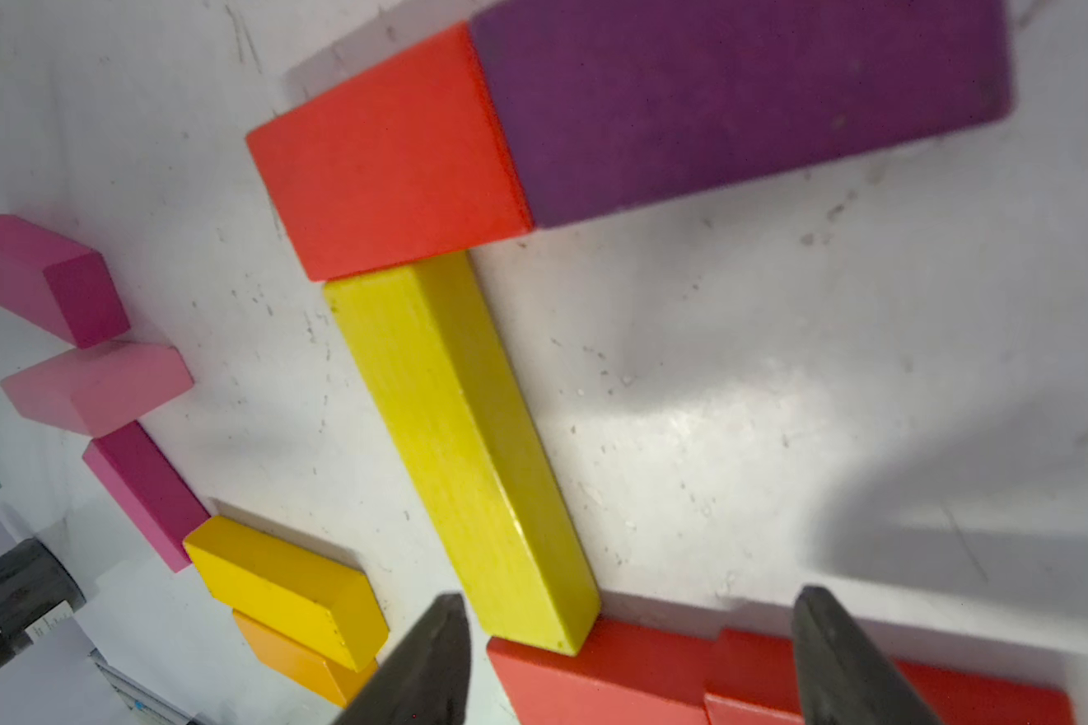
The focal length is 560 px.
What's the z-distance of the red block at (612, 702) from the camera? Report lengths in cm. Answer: Roughly 12.5 cm
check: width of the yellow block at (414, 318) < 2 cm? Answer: No
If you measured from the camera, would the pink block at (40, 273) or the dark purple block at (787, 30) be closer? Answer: The dark purple block
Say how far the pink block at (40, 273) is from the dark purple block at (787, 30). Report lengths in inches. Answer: Roughly 9.1 in
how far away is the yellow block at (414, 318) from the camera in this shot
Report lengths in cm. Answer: Roughly 10.3 cm
